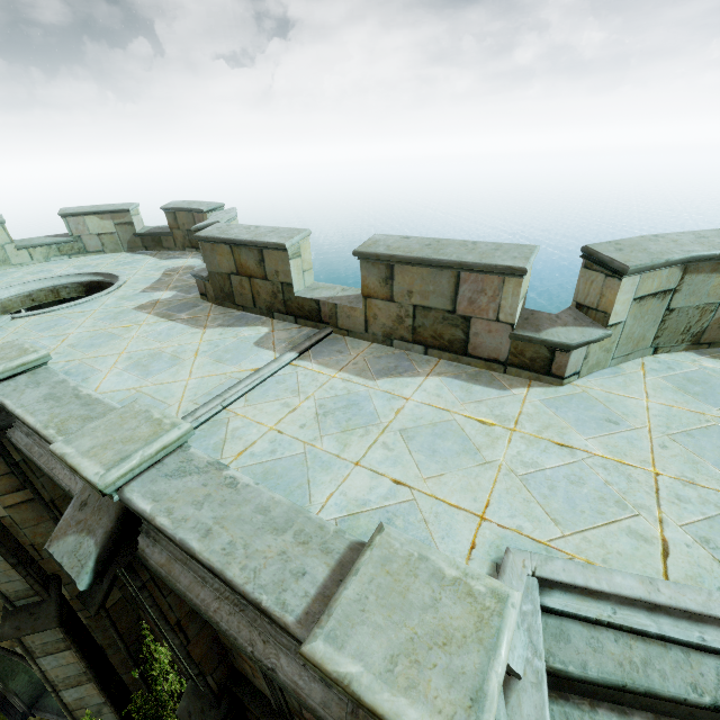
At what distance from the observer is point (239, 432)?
4.09m

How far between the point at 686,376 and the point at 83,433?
7.01 m

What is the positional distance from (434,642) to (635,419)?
3.42 metres

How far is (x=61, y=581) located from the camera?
7.29 m

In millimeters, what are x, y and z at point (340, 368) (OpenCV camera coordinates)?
(-283, 121, 5184)

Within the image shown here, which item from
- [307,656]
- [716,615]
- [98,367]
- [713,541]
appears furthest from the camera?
[98,367]

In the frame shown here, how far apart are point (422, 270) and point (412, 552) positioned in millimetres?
3493

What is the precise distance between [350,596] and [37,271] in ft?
45.4

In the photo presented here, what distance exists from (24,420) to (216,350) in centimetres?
245

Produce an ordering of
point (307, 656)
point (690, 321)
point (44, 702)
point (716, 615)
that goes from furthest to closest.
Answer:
point (44, 702), point (690, 321), point (716, 615), point (307, 656)

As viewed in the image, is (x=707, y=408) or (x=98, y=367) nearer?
(x=707, y=408)

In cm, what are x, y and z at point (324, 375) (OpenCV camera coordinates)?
(-50, 21, 505)

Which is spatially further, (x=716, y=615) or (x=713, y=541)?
(x=713, y=541)

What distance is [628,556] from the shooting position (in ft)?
8.74

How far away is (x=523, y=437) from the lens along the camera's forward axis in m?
3.79

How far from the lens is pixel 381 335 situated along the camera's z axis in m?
5.66

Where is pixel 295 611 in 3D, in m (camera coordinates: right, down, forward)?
(-0.41, 1.61, 2.31)

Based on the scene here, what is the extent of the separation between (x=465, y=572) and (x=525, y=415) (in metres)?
2.32

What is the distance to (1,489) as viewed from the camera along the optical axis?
20.0ft

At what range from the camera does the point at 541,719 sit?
2109mm

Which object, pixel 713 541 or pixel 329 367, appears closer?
pixel 713 541

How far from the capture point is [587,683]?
222cm

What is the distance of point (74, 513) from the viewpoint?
144 inches
